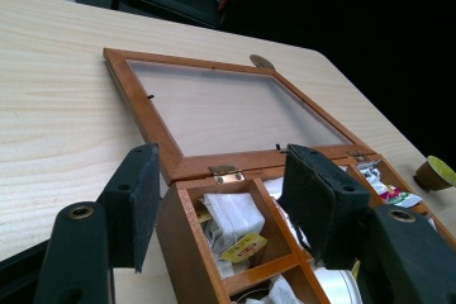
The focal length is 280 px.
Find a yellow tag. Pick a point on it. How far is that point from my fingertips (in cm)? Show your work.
Where the fingertips would meet: at (223, 167), depth ≈ 11.2 cm
Yellow tag: at (251, 243), depth ≈ 17.8 cm
Forward = object depth − fingertip depth = 17.8 − 11.2 = 6.6 cm
Right of the fingertips ≈ 2.4 cm
Down from the fingertips ≈ 5.3 cm
Total distance = √(forward² + right² + down²) = √(6.6² + 2.4² + 5.3²) = 8.8 cm
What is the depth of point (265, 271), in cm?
15.4
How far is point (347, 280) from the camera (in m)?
0.175
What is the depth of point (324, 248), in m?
0.075
